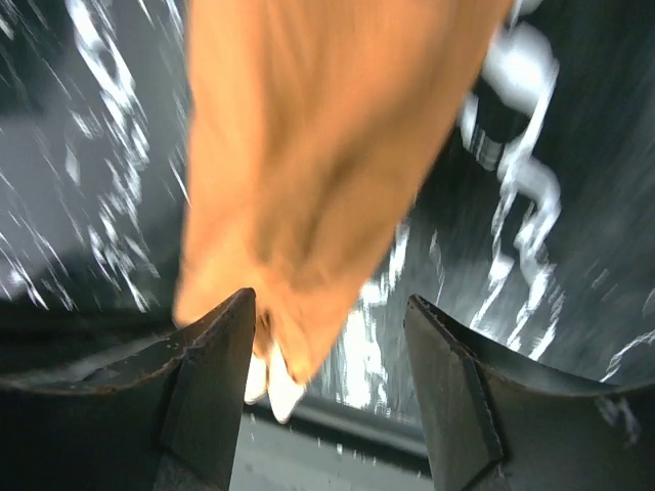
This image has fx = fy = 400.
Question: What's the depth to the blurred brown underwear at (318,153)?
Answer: 5.8 inches

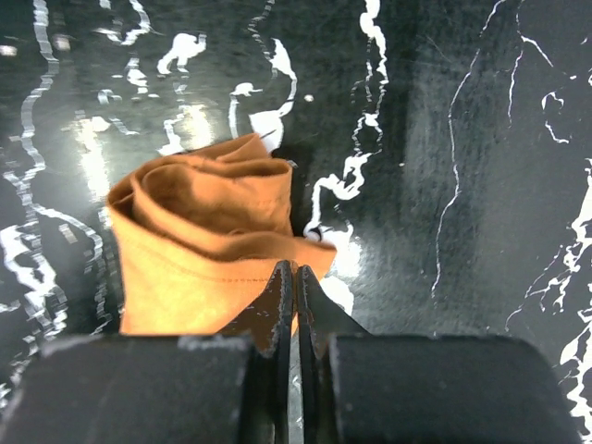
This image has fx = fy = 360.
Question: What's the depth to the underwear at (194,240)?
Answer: 5.6 inches

